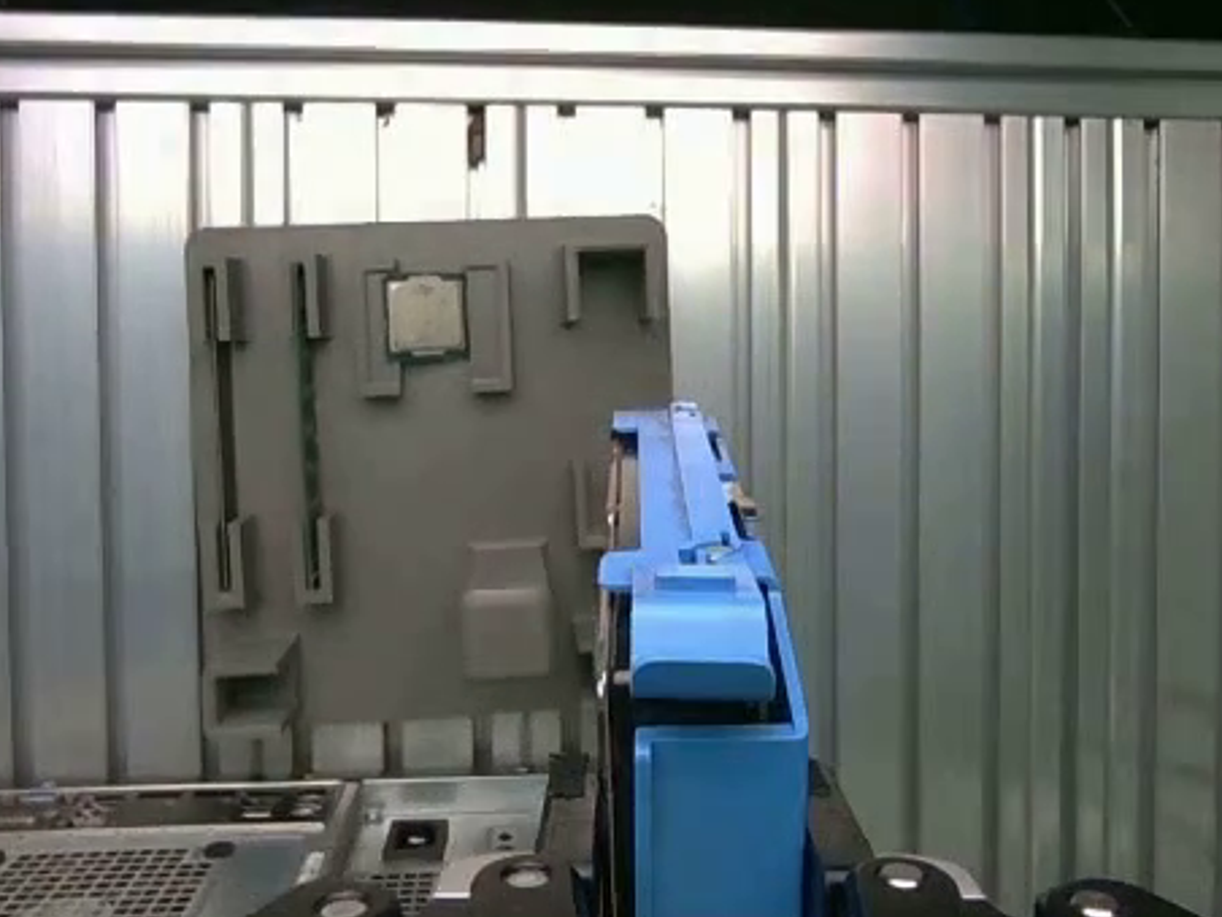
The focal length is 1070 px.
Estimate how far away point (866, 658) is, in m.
0.492
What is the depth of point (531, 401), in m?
0.465
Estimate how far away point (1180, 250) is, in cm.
50.5
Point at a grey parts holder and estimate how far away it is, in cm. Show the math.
Position in the image: (409, 388)
Edge pixels: (426, 226), (442, 715)
Apparent span = √((442 − 426)² + (715 − 226)²) = 489 px
Physical span ≈ 21.2 cm
Depth = focal length × physical span / apparent span = 1070 × 21.2 / 489 = 46.4 cm
